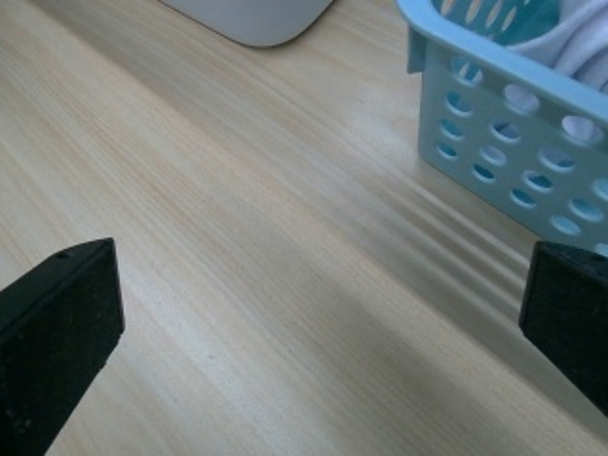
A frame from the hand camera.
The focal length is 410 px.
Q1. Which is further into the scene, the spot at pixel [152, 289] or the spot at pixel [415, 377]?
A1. the spot at pixel [152, 289]

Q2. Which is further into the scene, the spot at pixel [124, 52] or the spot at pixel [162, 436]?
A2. the spot at pixel [124, 52]

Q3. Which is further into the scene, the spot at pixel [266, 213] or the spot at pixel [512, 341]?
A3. the spot at pixel [266, 213]

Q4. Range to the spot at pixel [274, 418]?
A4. 15.6 cm

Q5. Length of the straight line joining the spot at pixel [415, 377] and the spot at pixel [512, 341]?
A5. 3.7 cm

